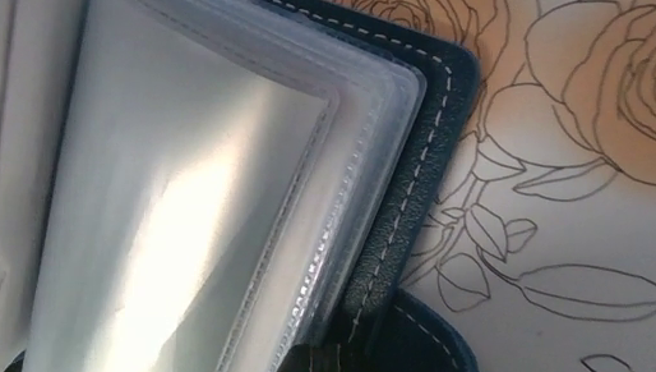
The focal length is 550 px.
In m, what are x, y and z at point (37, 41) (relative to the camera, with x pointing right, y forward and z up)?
(-0.052, 0.096, 0.026)

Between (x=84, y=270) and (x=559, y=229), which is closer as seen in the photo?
(x=559, y=229)

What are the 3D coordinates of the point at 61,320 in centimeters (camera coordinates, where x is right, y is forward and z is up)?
(-5.4, 11.1, -2.7)

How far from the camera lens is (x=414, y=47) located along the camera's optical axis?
0.08 meters

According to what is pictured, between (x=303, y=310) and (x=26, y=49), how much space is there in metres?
0.07

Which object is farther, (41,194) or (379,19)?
(41,194)

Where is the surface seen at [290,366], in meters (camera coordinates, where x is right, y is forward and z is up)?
(-0.006, 0.083, -0.027)

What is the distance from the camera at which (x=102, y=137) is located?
10.0cm

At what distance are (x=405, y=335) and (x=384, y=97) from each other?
40mm

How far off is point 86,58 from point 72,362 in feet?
0.20

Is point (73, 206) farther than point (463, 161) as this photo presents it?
Yes

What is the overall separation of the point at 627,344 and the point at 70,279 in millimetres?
99

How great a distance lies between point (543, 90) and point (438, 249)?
30 mm

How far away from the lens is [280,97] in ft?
0.28

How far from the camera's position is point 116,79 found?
0.317ft

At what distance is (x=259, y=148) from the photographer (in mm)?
87

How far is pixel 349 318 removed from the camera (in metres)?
0.09

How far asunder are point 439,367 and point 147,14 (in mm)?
77

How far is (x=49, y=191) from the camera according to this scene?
114 mm

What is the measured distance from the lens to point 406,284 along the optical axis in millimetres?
94

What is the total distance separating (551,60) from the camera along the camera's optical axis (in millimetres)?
78
